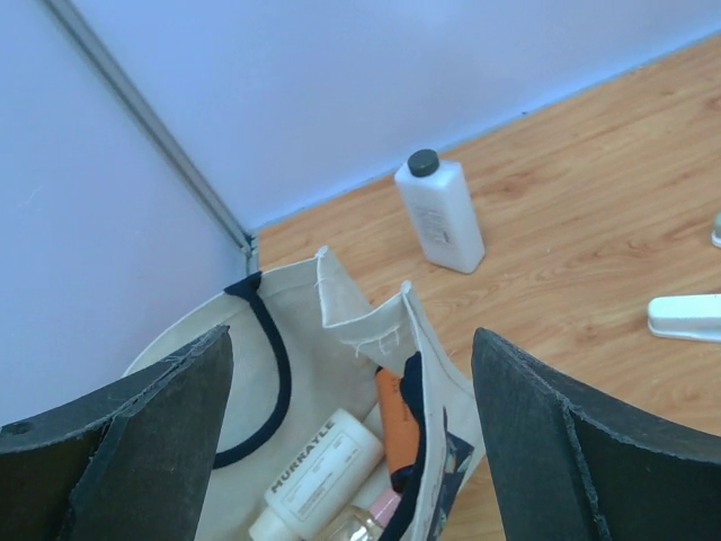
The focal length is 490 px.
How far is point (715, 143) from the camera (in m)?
0.64
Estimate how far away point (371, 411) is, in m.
0.55
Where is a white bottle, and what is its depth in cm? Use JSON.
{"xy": [320, 473], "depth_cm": 47.8}
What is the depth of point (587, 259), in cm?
60.4
